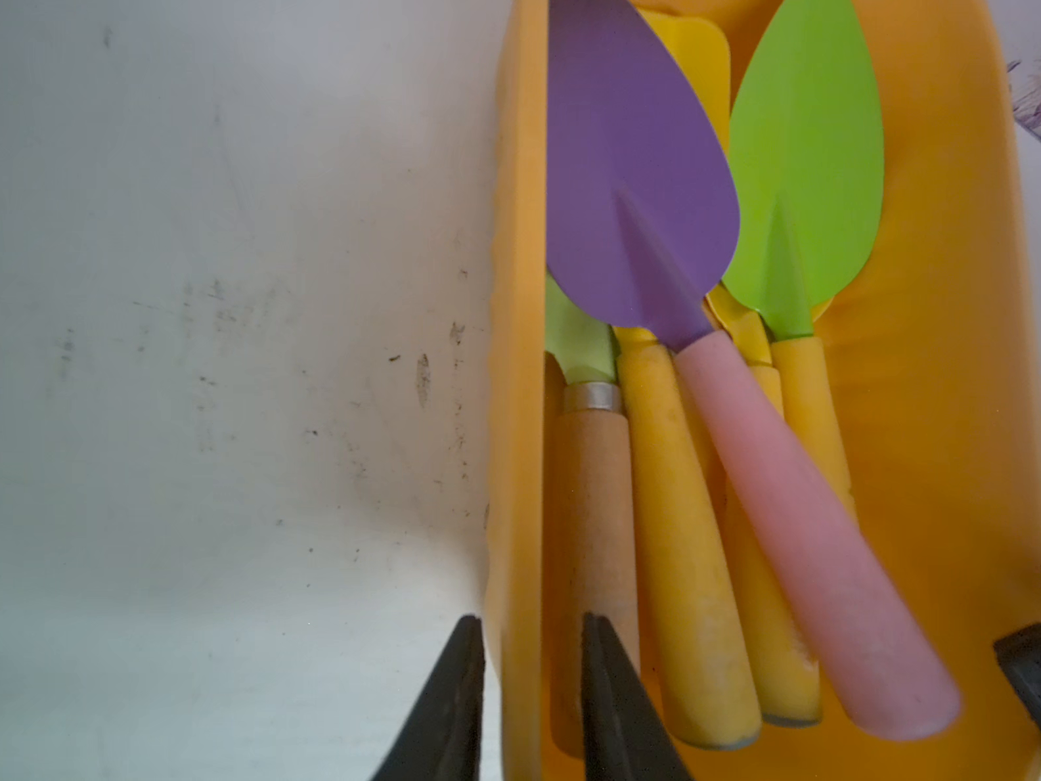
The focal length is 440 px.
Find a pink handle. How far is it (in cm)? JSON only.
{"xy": [892, 682], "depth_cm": 10.4}
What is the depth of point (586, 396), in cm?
13.0
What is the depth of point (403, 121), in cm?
13.7
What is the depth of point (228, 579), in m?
0.11
